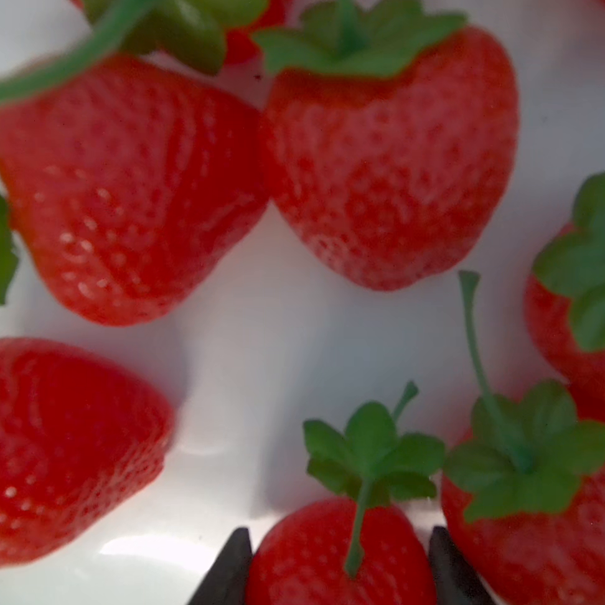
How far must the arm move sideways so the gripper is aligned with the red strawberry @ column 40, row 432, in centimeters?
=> It's 4.7 cm to the left.
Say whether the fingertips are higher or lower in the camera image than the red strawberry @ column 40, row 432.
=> In the camera image, the fingertips appear lower than the red strawberry @ column 40, row 432.
